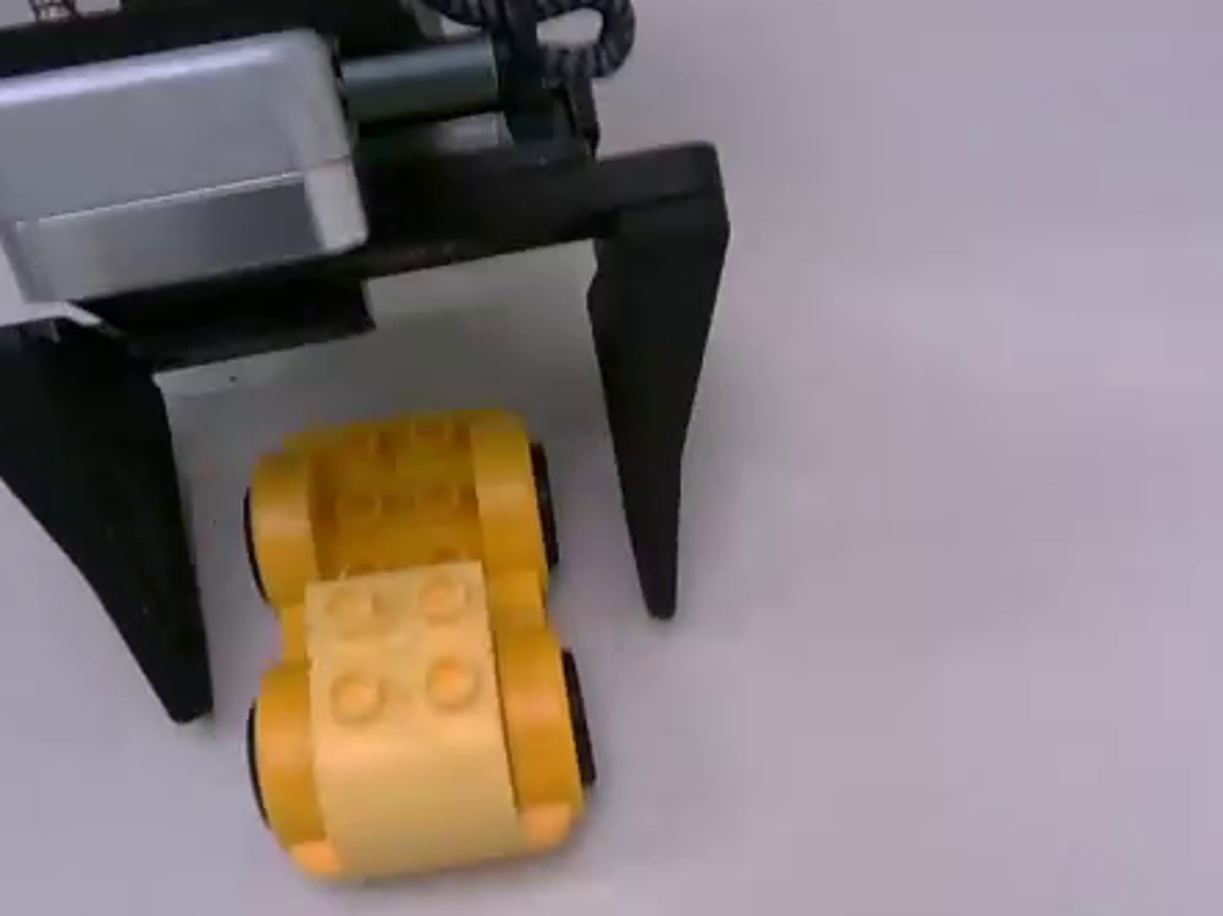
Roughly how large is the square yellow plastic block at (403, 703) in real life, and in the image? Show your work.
True span ≈ 5.2 cm
Endpoints: (383, 574), (430, 867)
Apparent span = √((430 − 383)² + (867 − 574)²) = 297 px
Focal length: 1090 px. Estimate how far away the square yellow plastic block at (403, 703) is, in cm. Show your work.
Distance from the camera = focal length × true span / apparent span = 1090 × 5.2 / 297 = 19.1 cm
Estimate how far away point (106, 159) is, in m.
0.124
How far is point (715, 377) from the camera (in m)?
0.259
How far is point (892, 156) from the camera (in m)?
0.289
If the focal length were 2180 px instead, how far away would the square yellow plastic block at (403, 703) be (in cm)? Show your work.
Distance from the camera = focal length × true span / apparent span = 2180 × 5.2 / 297 = 38.2 cm
